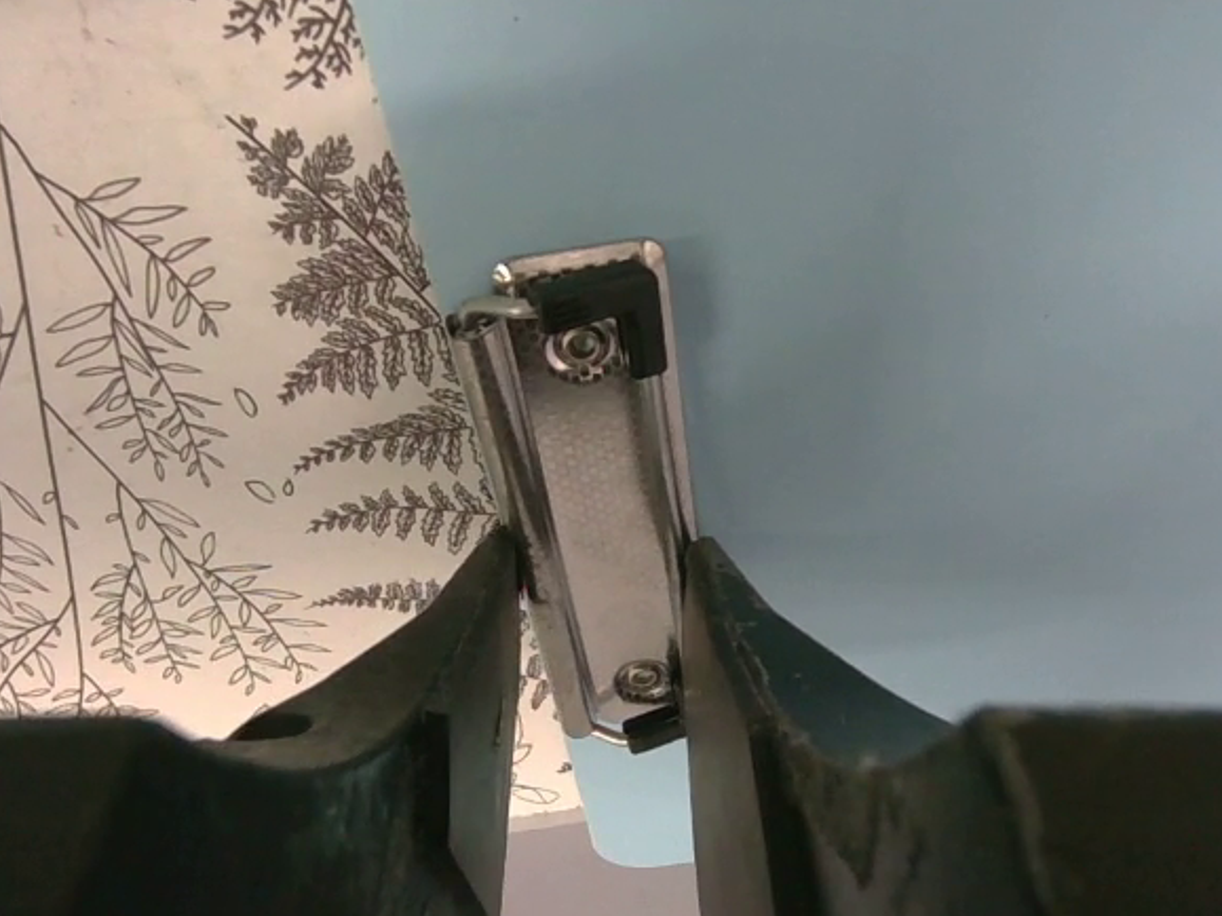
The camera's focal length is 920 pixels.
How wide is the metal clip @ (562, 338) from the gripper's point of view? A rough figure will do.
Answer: Around 3 centimeters across.
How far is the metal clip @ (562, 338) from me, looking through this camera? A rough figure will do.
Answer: The depth is 12 centimeters.
